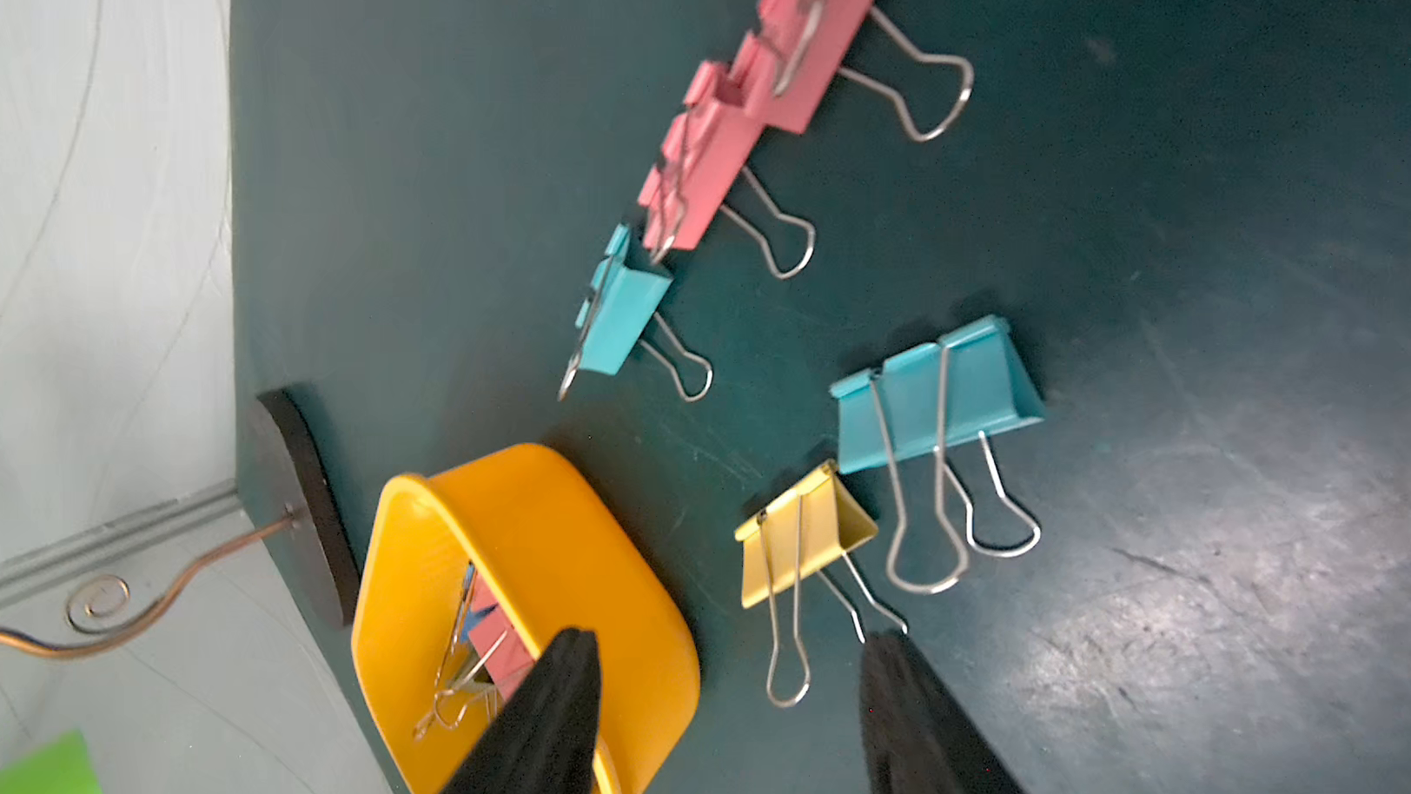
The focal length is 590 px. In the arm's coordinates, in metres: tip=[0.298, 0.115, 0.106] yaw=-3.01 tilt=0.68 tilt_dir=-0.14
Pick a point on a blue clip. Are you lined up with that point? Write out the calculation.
Blue clip: pixel (950, 394)
Going straight down, the gripper lands at: (904, 461)
Gap right in the picture: about 0.009 m
Gap up in the picture: about 0.020 m
Picture right, in the arm's axes = (cos(yaw), sin(yaw)) = (cos(-3.01), sin(-3.01)) = (-0.991, -0.131)
Picture up, in the arm's axes = (-sin(yaw), cos(yaw)) = (0.131, -0.991)
Move = gap right * picture right + gap up * picture up = 0.009 * (-0.991, -0.131) + 0.020 * (0.131, -0.991) = (-0.006, -0.021) m
Goal = tip + move = (0.298, 0.115) + (-0.006, -0.021) = (0.292, 0.094) m
Distance to move = sqrt((-0.006)^2 + (-0.021)^2) = 0.022 m
Lined up (within 0.02 m)? 0.022 >= 0.02, so no
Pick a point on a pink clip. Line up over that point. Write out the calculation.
Pink clip: pixel (811, 10)
Going straight down, the gripper lands at: (904, 461)
Gap right in the picture: about -0.033 m
Gap up in the picture: about 0.106 m
Picture right, in the arm's axes = (cos(yaw), sin(yaw)) = (cos(-3.01), sin(-3.01)) = (-0.991, -0.131)
Picture up, in the arm's axes = (-sin(yaw), cos(yaw)) = (0.131, -0.991)
Move = gap right * picture right + gap up * picture up = -0.033 * (-0.991, -0.131) + 0.106 * (0.131, -0.991) = (0.047, -0.101) m
Goal = tip + move = (0.298, 0.115) + (0.047, -0.101) = (0.345, 0.014) m
Distance to move = sqrt(0.047^2 + (-0.101)^2) = 0.111 m
Lined up to begin with (within 0.02 m)? 0.111 >= 0.02, so no
